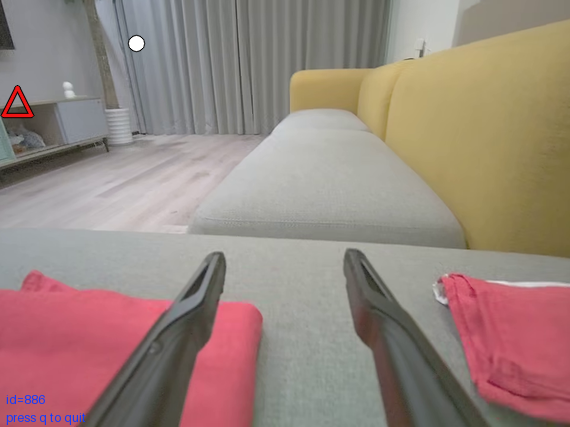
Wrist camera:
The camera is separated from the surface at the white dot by 3.443 m.
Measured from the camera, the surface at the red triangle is 2.234 m away.
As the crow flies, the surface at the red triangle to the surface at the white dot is 1.661 m.
